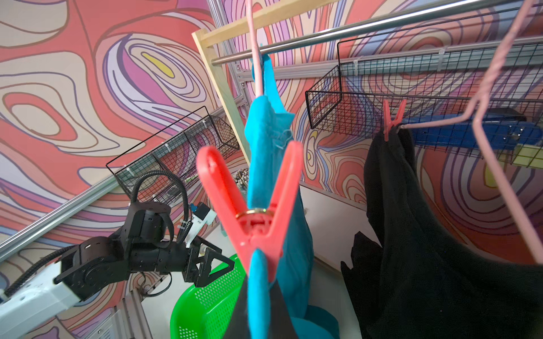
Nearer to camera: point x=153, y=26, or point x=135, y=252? point x=135, y=252
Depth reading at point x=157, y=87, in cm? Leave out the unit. 60.0
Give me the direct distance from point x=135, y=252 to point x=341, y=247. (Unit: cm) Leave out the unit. 55.5
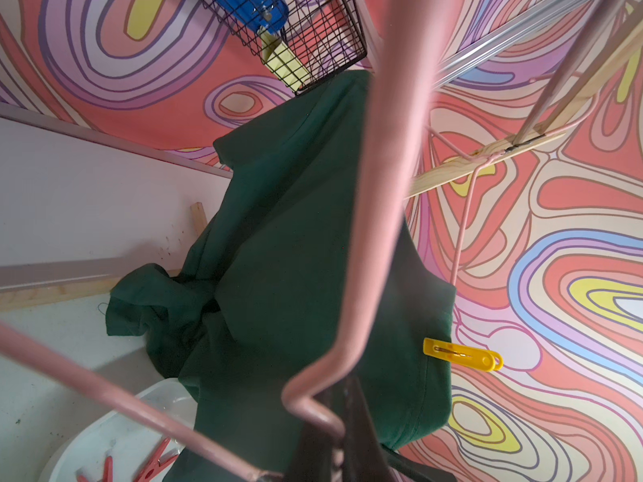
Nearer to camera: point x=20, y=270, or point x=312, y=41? point x=20, y=270
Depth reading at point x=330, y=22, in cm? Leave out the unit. 42.4
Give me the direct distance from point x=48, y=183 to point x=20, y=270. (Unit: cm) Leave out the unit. 12.1
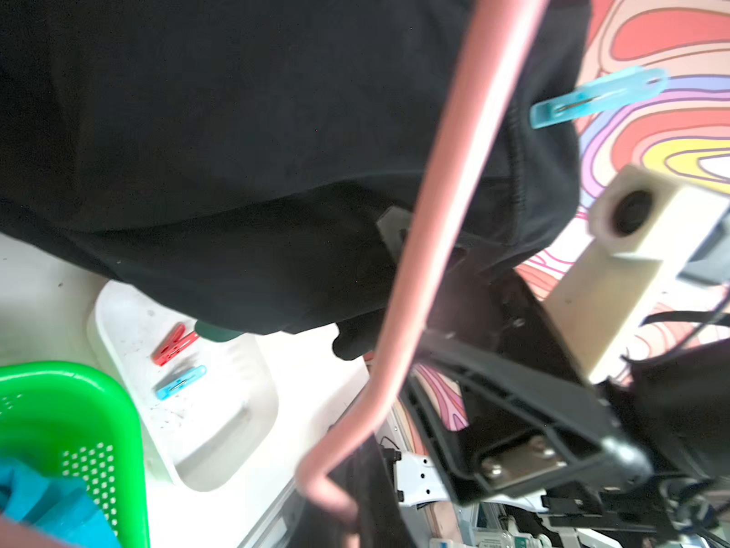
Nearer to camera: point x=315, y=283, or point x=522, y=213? point x=522, y=213
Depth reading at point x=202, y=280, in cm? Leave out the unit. 24.5
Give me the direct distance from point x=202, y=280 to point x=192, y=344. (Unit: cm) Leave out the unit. 19.9
